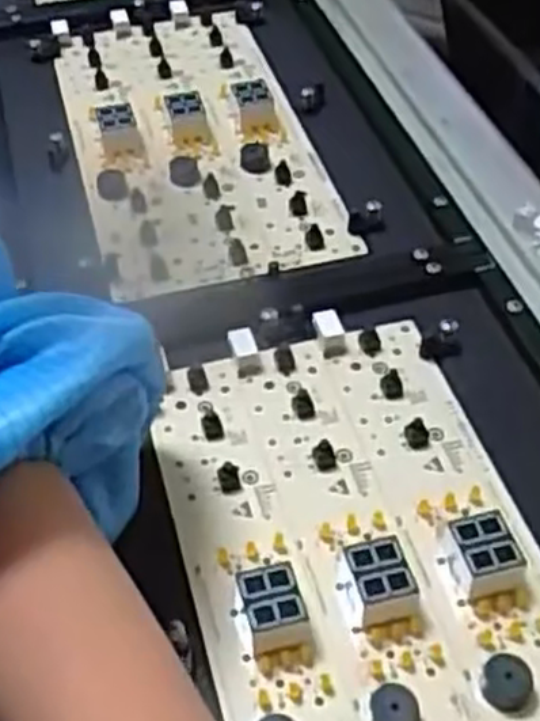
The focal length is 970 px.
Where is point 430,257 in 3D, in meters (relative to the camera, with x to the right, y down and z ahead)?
(0.078, -0.051, 0.481)

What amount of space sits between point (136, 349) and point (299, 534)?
0.109 metres

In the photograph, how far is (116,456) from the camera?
14.58 inches

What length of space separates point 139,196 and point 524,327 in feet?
0.703

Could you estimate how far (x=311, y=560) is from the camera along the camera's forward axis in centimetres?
38.5

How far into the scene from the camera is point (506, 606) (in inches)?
14.55

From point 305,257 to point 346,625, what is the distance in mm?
201

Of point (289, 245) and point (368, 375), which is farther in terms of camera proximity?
point (289, 245)

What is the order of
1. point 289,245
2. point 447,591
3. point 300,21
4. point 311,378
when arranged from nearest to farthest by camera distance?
1. point 447,591
2. point 311,378
3. point 289,245
4. point 300,21

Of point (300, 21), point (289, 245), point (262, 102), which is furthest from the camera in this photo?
point (300, 21)

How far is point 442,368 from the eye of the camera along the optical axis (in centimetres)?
45.2

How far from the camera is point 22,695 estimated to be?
260mm

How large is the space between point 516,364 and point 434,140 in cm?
17.7

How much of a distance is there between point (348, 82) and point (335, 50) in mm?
33

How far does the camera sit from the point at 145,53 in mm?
637

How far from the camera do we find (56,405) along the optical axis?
0.279 meters

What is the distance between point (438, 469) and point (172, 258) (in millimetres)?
179

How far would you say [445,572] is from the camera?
0.379 metres

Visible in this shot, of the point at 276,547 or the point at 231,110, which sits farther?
the point at 231,110

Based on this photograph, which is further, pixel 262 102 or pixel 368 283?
pixel 262 102

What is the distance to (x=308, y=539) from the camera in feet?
1.272

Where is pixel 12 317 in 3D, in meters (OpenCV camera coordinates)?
(-0.081, -0.014, 0.302)

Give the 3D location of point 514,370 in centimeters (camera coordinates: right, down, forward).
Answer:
(11.0, 0.4, 44.8)
